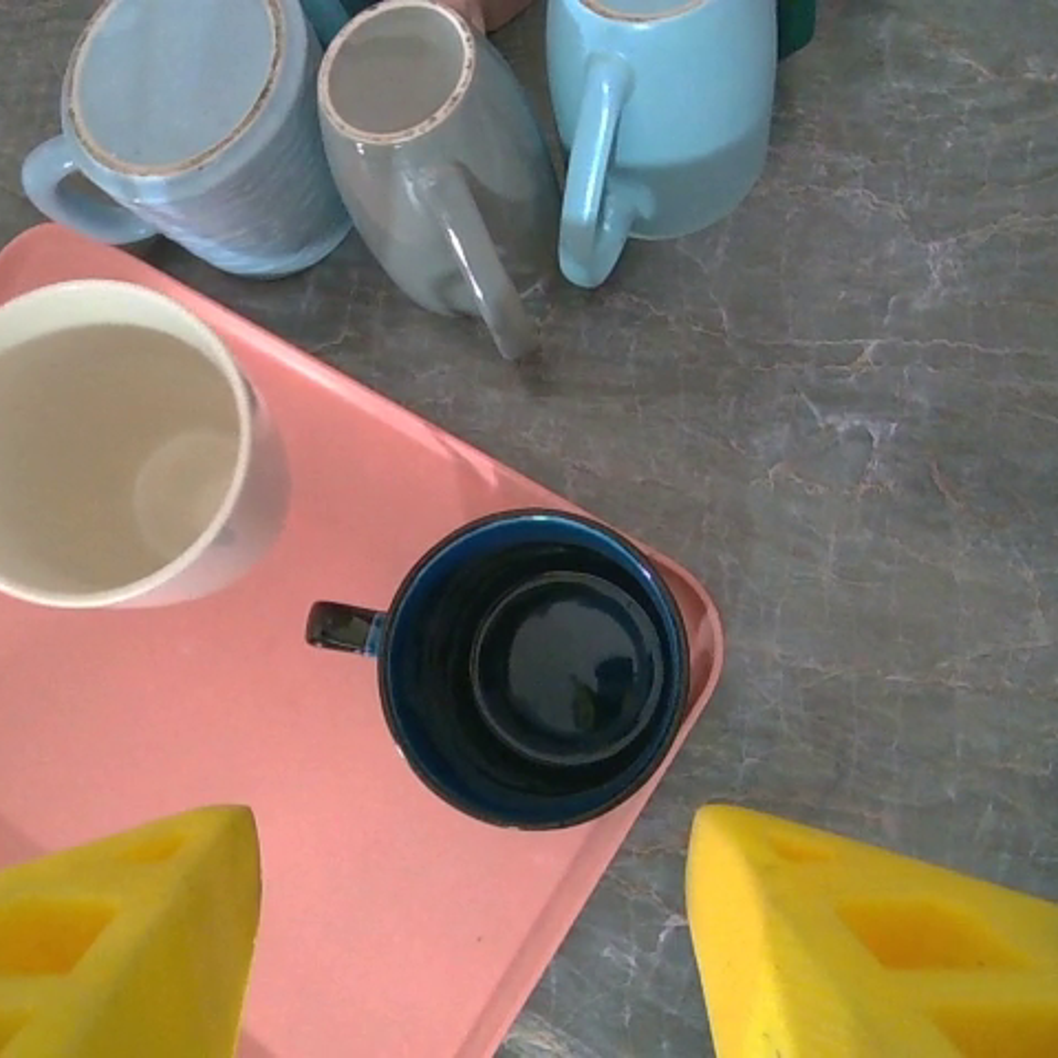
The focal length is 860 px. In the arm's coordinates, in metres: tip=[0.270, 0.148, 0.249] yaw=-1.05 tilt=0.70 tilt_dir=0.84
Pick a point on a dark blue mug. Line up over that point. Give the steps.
Dark blue mug: at (530, 668)
Going straight down, the gripper lands at: (627, 747)
Gap right in the picture ~ -0.037 m
Gap up in the picture ~ 0.027 m
Picture right, in the arm's axes = (cos(yaw), sin(yaw)) = (cos(-1.05), sin(-1.05)) = (0.498, -0.867)
Picture up, in the arm's axes = (-sin(yaw), cos(yaw)) = (0.867, 0.498)
Move = gap right * picture right + gap up * picture up = -0.037 * (0.498, -0.867) + 0.027 * (0.867, 0.498) = (0.005, 0.046) m
Goal = tip + move = (0.270, 0.148) + (0.005, 0.046) = (0.275, 0.194) m
Distance to move = sqrt(0.005**2 + 0.046**2) = 0.046 m
Lined up before the move (within 0.02 m)? 0.046 >= 0.02, so no
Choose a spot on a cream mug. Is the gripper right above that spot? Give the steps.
Cream mug: at (91, 441)
Going straight down, the gripper lands at: (627, 747)
Gap right in the picture ~ -0.148 m
Gap up in the picture ~ 0.092 m
Picture right, in the arm's axes = (cos(yaw), sin(yaw)) = (cos(-1.05), sin(-1.05)) = (0.498, -0.867)
Picture up, in the arm's axes = (-sin(yaw), cos(yaw)) = (0.867, 0.498)
Move = gap right * picture right + gap up * picture up = -0.148 * (0.498, -0.867) + 0.092 * (0.867, 0.498) = (0.006, 0.174) m
Goal = tip + move = (0.270, 0.148) + (0.006, 0.174) = (0.276, 0.322) m
Distance to move = sqrt(0.006**2 + 0.174**2) = 0.174 m
Lined up (within 0.02 m)? 0.174 >= 0.02, so no
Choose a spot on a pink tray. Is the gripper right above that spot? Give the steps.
Pink tray: at (25, 706)
Going straight down, the gripper lands at: (627, 747)
Gap right in the picture ~ -0.263 m
Gap up in the picture ~ 0.012 m
Picture right, in the arm's axes = (cos(yaw), sin(yaw)) = (cos(-1.05), sin(-1.05)) = (0.498, -0.867)
Picture up, in the arm's axes = (-sin(yaw), cos(yaw)) = (0.867, 0.498)
Move = gap right * picture right + gap up * picture up = -0.263 * (0.498, -0.867) + 0.012 * (0.867, 0.498) = (-0.121, 0.234) m
Goal = tip + move = (0.270, 0.148) + (-0.121, 0.234) = (0.149, 0.382) m
Distance to move = sqrt((-0.121)**2 + 0.234**2) = 0.263 m
Lined up (within 0.02 m)? 0.263 >= 0.02, so no
